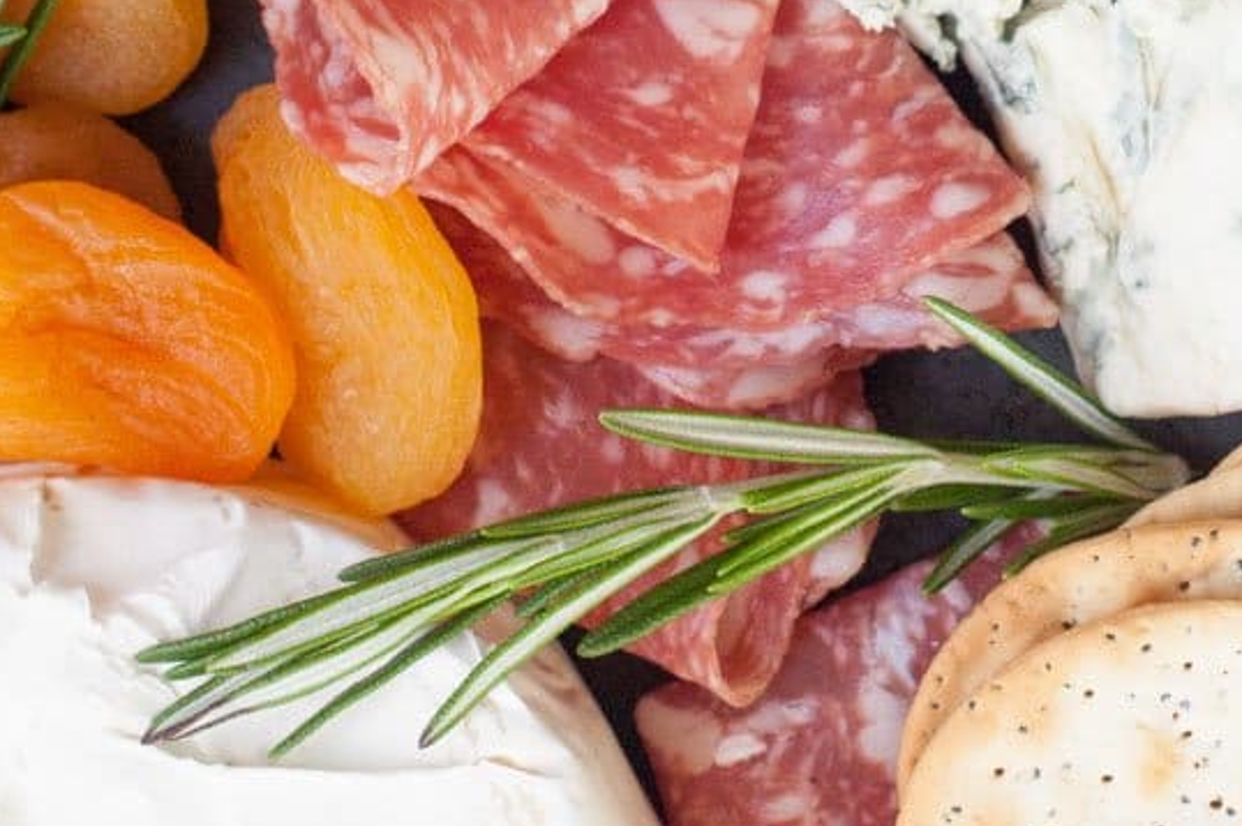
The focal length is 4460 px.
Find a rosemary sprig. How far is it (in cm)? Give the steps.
Location: (647, 531)
Edge pixels: (171, 681), (1178, 457)
Size in pixels = √((1178 − 171)² + (681 − 457)²) = 1032 px
Real size ≈ 10.3 cm
Distance from the camera = focal length × real size ÷ size in pixels = 4460 × 10.3 ÷ 1032 = 44.5 cm
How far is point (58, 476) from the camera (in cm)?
45.2
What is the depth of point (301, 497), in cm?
45.8
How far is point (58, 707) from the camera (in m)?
0.447
